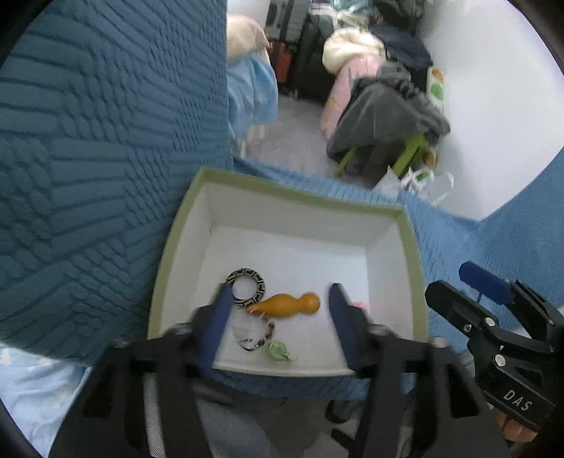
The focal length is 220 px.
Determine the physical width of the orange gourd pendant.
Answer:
2.9 cm.
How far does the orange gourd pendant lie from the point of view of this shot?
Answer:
24.1 cm.
